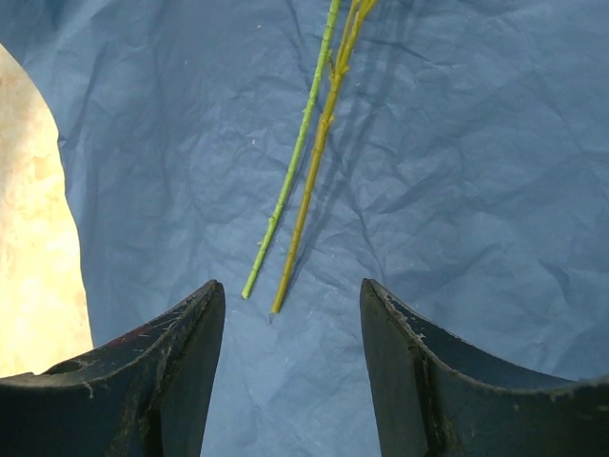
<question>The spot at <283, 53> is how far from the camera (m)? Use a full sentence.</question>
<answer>Along the camera's viewing axis, the spot at <283, 53> is 0.309 metres out.</answer>
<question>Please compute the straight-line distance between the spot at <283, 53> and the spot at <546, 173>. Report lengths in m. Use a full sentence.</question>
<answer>The segment joining the spot at <283, 53> and the spot at <546, 173> has a length of 0.199 metres.</answer>
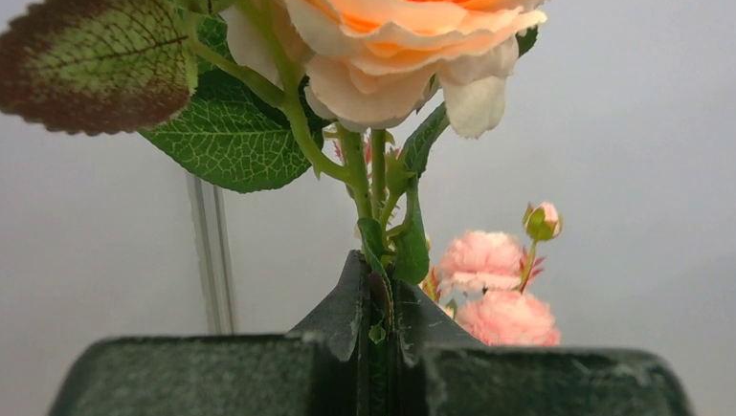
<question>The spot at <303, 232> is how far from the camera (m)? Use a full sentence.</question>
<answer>Along the camera's viewing axis, the spot at <303, 232> is 0.563 metres out.</answer>
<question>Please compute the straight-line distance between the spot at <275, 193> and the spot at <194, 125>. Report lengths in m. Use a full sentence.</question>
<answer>The segment joining the spot at <275, 193> and the spot at <194, 125> has a length of 0.449 metres.</answer>
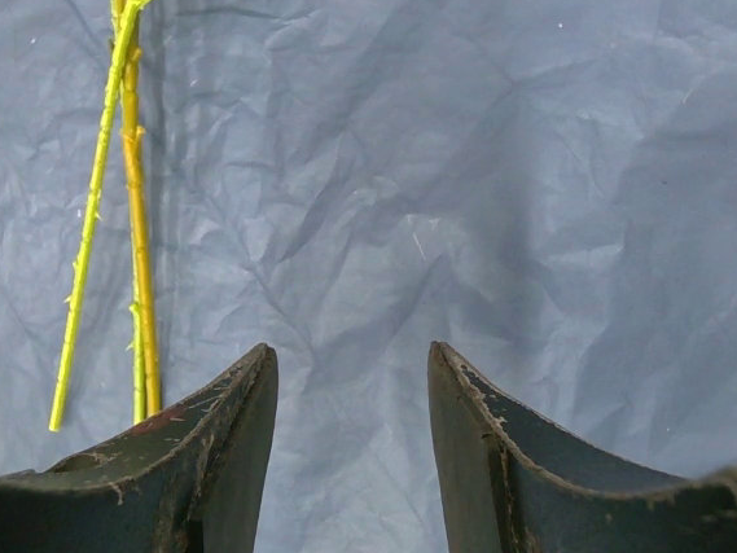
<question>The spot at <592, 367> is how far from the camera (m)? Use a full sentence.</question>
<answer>Along the camera's viewing axis, the spot at <592, 367> is 0.186 metres out.</answer>
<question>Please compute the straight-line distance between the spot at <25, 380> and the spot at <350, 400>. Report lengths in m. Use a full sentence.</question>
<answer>The segment joining the spot at <25, 380> and the spot at <350, 400> has a length of 0.184 metres.</answer>
